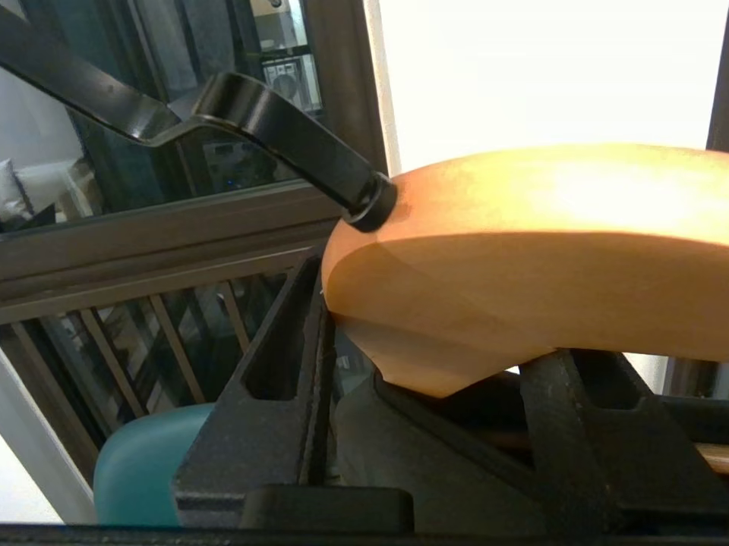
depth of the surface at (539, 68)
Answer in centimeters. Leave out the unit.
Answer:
66.6
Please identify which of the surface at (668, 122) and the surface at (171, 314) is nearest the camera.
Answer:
surface at (668, 122)
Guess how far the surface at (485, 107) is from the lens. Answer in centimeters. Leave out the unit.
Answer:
70.5
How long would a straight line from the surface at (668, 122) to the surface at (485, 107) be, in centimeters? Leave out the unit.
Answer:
24.7
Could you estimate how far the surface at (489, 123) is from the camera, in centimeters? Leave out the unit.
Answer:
71.5
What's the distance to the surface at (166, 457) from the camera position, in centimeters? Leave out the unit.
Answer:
98.5
